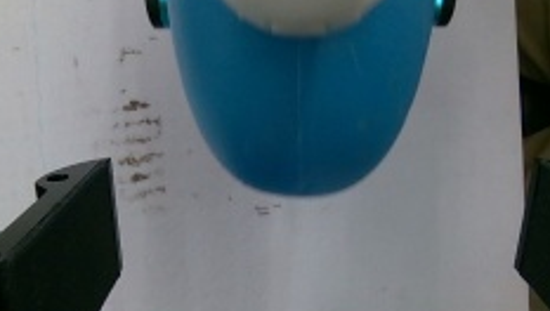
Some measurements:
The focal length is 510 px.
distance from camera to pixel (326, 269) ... 0.32 meters
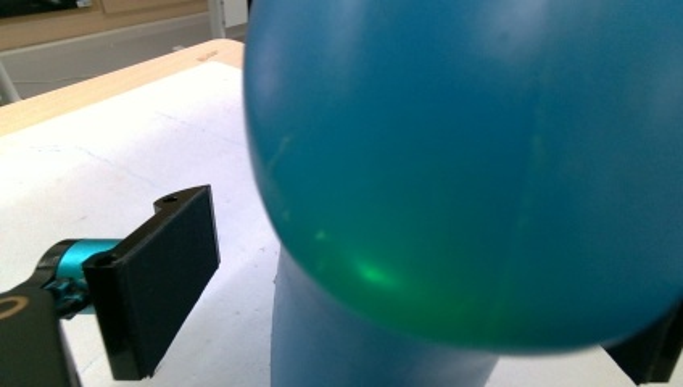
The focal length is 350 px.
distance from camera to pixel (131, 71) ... 0.39 meters
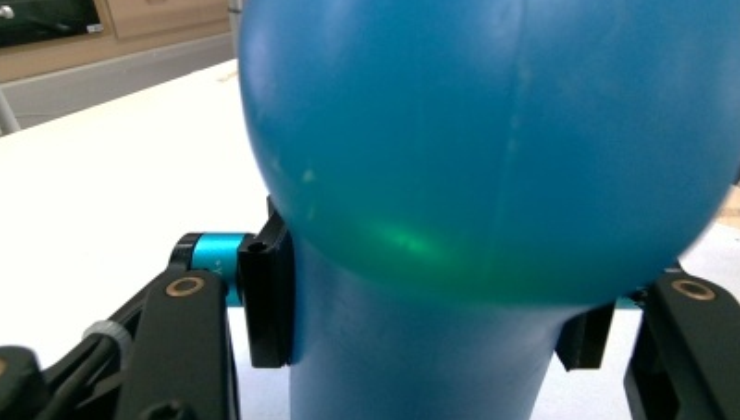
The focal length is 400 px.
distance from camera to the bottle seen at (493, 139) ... 0.04 meters
